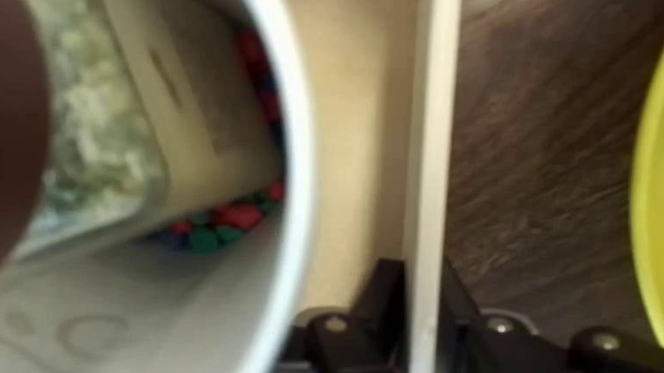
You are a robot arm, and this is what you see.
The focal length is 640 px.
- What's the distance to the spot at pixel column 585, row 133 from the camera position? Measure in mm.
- ~212 millimetres
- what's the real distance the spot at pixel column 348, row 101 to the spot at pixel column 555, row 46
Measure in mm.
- ~67 millimetres
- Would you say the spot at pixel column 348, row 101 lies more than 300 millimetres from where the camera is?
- no
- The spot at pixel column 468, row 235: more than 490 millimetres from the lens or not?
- no
